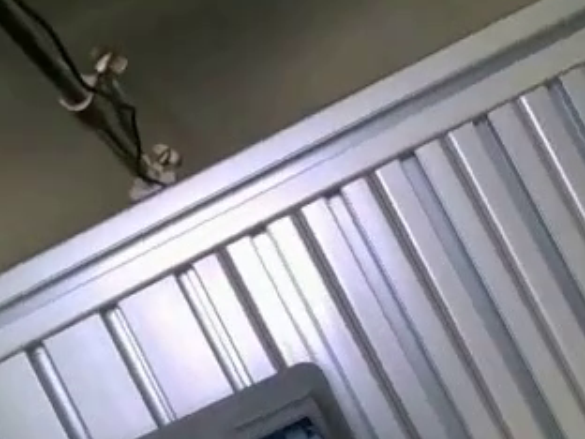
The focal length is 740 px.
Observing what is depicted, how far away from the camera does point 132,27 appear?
1.260 metres

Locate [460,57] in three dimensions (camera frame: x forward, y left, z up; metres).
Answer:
(0.368, -0.081, 0.077)

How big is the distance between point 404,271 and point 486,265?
0.039 meters

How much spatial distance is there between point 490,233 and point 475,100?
0.065m

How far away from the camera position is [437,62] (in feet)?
1.206

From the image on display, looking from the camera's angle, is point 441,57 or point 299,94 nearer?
point 441,57

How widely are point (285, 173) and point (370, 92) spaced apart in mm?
56

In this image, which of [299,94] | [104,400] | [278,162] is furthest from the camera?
[299,94]

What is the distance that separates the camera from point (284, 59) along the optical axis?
1251mm

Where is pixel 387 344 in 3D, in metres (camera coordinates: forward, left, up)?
(0.342, -0.044, -0.059)

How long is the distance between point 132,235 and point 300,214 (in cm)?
8.0

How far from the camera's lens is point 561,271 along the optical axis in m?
0.353

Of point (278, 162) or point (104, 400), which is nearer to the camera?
point (104, 400)

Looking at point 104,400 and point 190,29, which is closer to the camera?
point 104,400

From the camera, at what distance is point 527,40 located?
0.372 meters

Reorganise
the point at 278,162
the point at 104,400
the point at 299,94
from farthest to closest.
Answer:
the point at 299,94, the point at 278,162, the point at 104,400

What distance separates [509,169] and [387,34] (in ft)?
3.090

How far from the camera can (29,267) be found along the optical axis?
0.345m

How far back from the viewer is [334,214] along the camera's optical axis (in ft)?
1.170

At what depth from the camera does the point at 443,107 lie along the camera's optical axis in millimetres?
365

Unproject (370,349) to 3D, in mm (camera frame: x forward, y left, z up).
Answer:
(343, -37, -61)

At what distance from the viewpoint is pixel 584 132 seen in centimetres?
36.7
